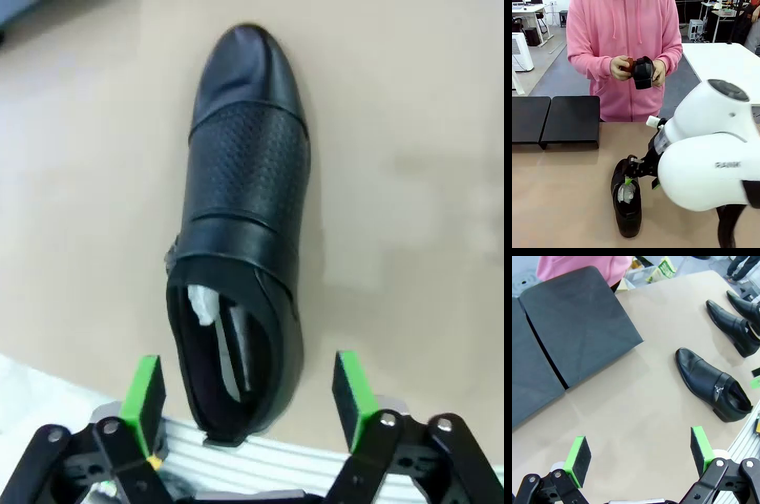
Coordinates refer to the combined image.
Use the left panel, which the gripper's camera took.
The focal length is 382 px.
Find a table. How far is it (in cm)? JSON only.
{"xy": [454, 210], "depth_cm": 22.4}
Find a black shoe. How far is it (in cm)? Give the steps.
Location: (243, 210)
Edges: (179, 233), (299, 237)
Apparent span = √((299 − 179)² + (237 − 233)²) = 120 px
Actual span ≈ 6.9 cm
Depth = focal length × actual span / apparent span = 382 × 6.9 / 120 = 22.0 cm
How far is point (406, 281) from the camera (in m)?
0.245
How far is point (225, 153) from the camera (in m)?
0.217
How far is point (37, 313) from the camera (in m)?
0.398
